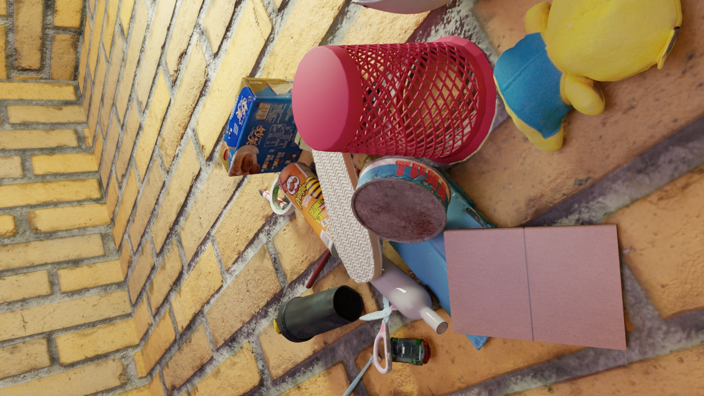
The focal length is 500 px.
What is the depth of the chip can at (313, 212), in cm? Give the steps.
Opposite edges: (277, 178), (337, 254)
True span across the line of sight ≈ 18.8 cm
Span in pixels = √((337 − 277)² + (254 − 178)²) = 97 px
Depth = focal length × true span / span in pixels = 500 × 18.8 / 97 = 96.9 cm
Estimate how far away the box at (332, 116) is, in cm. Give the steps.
Opposite edges: (328, 77), (328, 151)
True span across the line of sight ≈ 13.8 cm
Span in pixels = 151 − 77 = 74 px
Depth = focal length × true span / span in pixels = 500 × 13.8 / 74 = 93.2 cm
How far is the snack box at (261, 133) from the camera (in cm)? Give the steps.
Opposite edges: (261, 78), (261, 173)
True span across the line of sight ≈ 19.2 cm
Span in pixels = 173 − 78 = 95 px
Depth = focal length × true span / span in pixels = 500 × 19.2 / 95 = 101.1 cm
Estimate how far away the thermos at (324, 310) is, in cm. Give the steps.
Opposite edges: (276, 329), (360, 295)
True span across the line of sight ≈ 18.5 cm
Span in pixels = √((360 − 276)² + (329 − 295)²) = 91 px
Depth = focal length × true span / span in pixels = 500 × 18.5 / 91 = 101.6 cm
